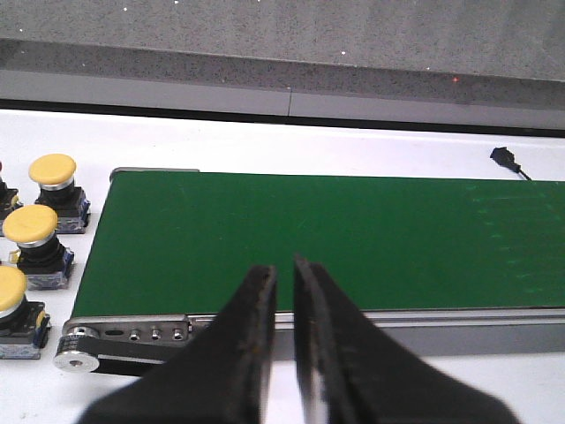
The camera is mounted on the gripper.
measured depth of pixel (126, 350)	11.2 in
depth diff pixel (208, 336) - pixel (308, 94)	-19.5 in
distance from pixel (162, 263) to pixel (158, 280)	0.6 in
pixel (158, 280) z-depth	12.5 in
